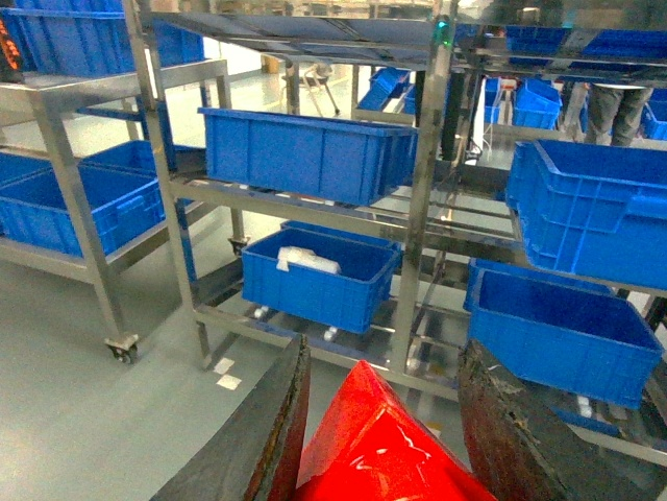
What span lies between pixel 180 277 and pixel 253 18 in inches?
28.09

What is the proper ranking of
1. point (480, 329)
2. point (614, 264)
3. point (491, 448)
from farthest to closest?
point (480, 329)
point (614, 264)
point (491, 448)

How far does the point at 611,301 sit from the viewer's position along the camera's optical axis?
4.019 feet

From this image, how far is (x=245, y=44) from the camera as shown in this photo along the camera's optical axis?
1.23 meters

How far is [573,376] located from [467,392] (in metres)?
1.13

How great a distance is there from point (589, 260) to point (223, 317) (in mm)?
963

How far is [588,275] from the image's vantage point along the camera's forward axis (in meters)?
0.67

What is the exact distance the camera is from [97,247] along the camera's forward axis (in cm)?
121.8

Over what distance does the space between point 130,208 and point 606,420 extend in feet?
4.87

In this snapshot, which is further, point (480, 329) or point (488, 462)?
point (480, 329)

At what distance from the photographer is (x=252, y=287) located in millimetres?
1301

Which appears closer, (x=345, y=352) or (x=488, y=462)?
(x=488, y=462)

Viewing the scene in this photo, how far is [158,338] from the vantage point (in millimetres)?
1556

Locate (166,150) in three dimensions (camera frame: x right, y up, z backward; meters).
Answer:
(-0.428, 0.272, -1.035)

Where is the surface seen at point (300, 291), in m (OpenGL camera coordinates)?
(-0.113, -0.091, -1.232)

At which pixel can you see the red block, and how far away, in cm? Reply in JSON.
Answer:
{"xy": [380, 444], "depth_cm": 7.7}

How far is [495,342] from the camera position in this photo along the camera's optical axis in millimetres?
1084

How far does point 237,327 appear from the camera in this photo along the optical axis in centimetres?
123.8
